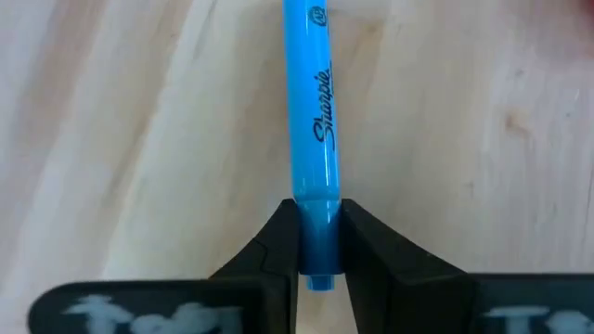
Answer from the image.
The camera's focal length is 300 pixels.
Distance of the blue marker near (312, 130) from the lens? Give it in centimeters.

The blue marker near (312, 130) sits about 10 centimeters away.

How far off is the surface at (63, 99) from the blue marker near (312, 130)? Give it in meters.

approx 0.12 meters

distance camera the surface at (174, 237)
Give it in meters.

Roughly 0.12 meters.

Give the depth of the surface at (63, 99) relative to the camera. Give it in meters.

0.14 meters.

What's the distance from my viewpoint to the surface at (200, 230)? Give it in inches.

About 5 inches from the camera.

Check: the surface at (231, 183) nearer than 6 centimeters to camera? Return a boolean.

False

